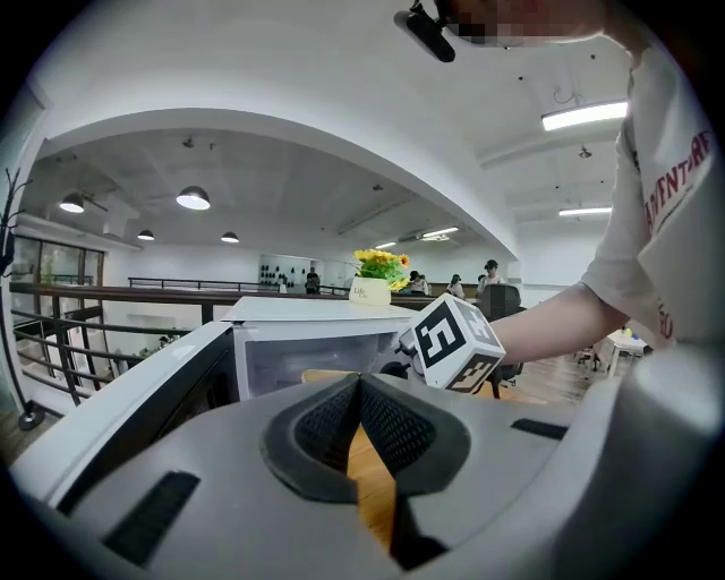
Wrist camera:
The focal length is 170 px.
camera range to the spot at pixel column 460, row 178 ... 185.1 centimeters.
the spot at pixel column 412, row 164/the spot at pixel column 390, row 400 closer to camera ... The spot at pixel column 390, row 400.
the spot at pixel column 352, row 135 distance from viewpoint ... 104.1 centimeters.
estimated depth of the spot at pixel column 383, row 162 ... 123.7 centimeters.
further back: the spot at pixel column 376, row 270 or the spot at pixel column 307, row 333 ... The spot at pixel column 376, row 270.
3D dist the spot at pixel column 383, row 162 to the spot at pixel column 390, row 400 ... 163.0 centimeters.
